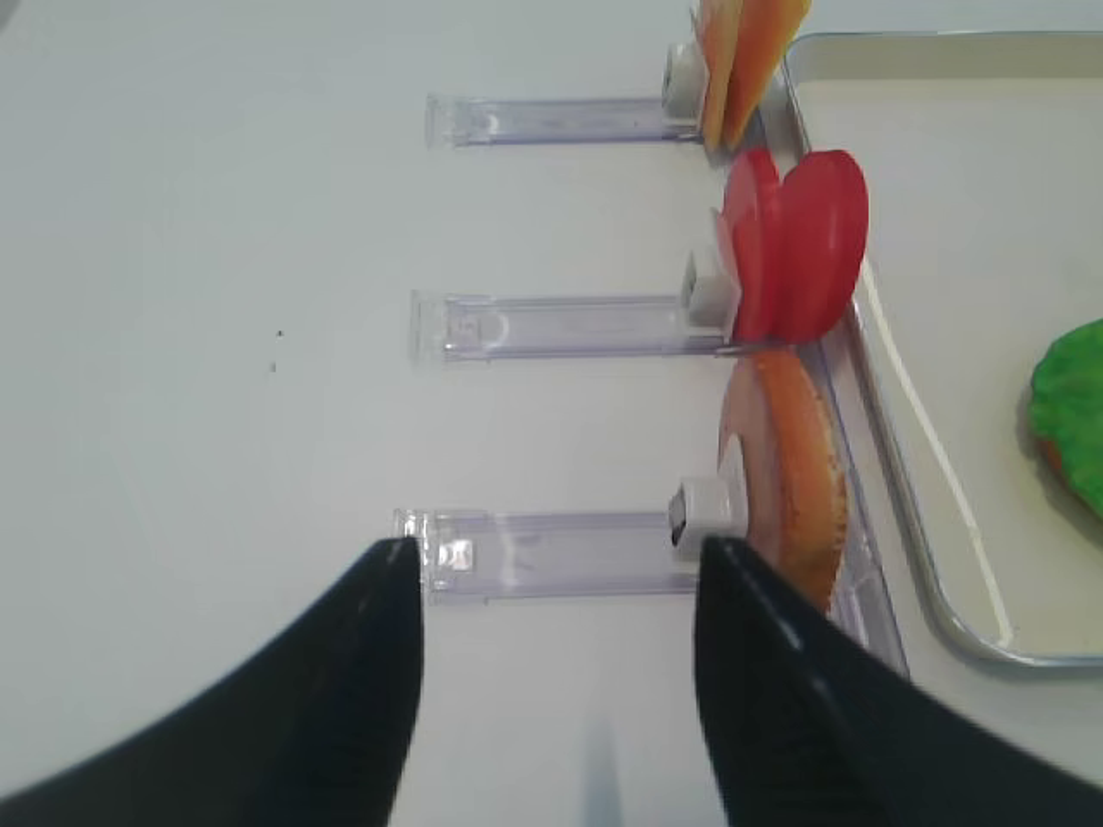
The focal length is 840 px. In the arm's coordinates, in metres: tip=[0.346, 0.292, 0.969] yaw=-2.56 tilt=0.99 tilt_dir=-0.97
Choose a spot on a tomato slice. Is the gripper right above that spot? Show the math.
Tomato slice: pixel (752, 198)
Spot straight below the gripper: (575, 799)
Gap right in the image ≈ 0.077 m
Gap up in the image ≈ 0.209 m
Image right, in the arm's axes = (cos(yaw), sin(yaw)) = (cos(-2.56), sin(-2.56)) = (-0.836, -0.549)
Image up, in the arm's axes = (-sin(yaw), cos(yaw)) = (0.549, -0.836)
Move = gap right × image right + gap up × image up = 0.077 × (-0.836, -0.549) + 0.209 × (0.549, -0.836) = (0.050, -0.217) m
Target = tip + move = (0.346, 0.292) + (0.050, -0.217) = (0.396, 0.075) m
Length of the move = √(0.050² + (-0.217)²) = 0.223 m
Lined up (within 0.02 m)? 0.223 ≥ 0.02, so no
